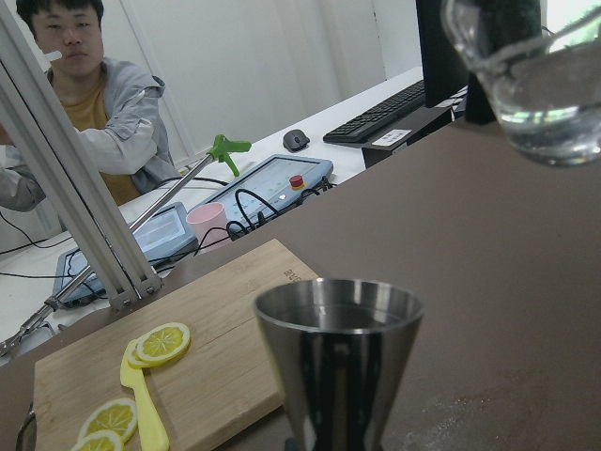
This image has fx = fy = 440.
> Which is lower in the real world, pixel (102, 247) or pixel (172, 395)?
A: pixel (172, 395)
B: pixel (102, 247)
A: pixel (172, 395)
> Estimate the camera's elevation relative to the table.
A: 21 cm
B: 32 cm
B: 32 cm
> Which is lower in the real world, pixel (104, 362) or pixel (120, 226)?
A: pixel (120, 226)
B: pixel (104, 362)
B: pixel (104, 362)
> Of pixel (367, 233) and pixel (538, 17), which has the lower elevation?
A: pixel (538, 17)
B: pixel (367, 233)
B: pixel (367, 233)
